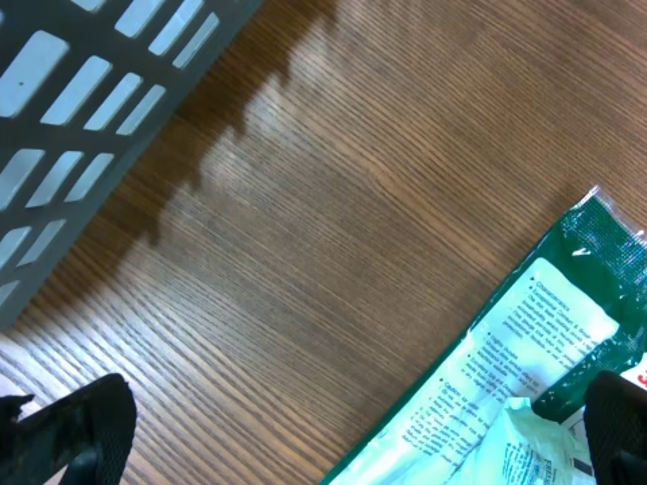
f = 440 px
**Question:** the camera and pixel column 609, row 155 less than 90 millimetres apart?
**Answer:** No.

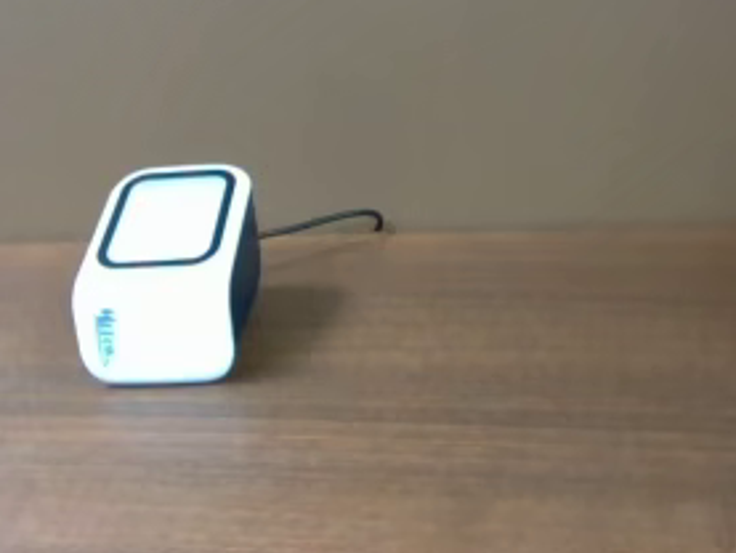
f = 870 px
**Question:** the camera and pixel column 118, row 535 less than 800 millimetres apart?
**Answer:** Yes.

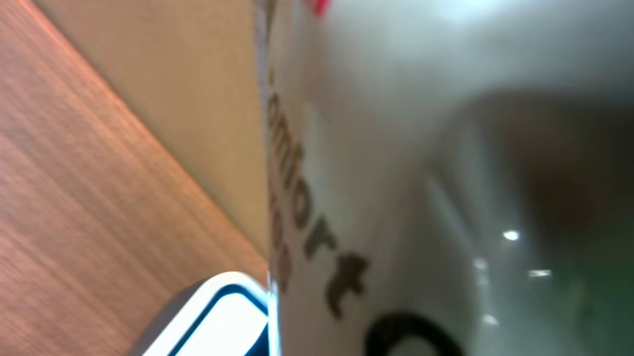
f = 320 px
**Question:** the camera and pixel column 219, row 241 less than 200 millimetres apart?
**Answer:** No.

